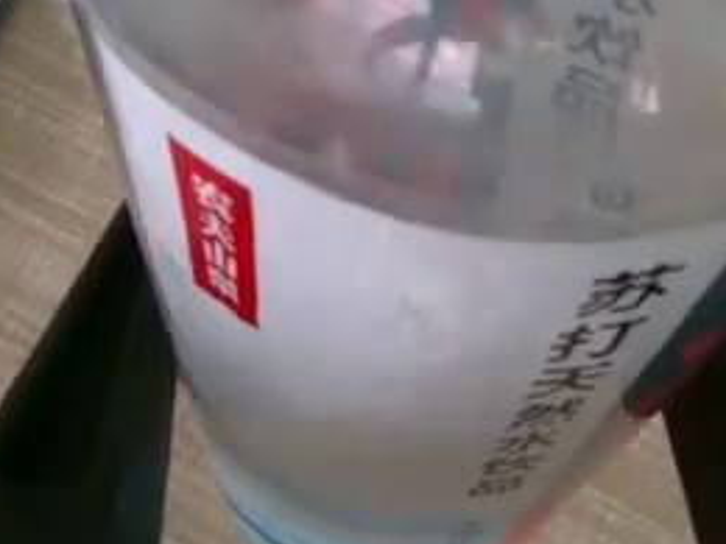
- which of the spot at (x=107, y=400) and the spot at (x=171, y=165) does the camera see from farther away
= spot at (x=107, y=400)
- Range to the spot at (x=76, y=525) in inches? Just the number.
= 2.9
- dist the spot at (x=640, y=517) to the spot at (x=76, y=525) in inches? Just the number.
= 5.8
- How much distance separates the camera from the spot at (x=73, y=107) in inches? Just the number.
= 8.0
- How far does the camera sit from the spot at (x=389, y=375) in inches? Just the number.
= 2.8
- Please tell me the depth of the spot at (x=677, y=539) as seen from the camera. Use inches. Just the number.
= 7.6
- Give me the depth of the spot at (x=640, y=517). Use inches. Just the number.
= 7.6
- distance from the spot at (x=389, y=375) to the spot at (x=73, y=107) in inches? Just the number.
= 6.1
